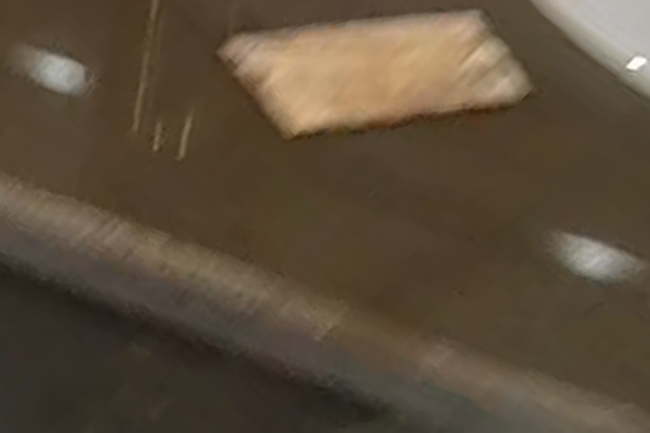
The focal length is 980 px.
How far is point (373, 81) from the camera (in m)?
0.31
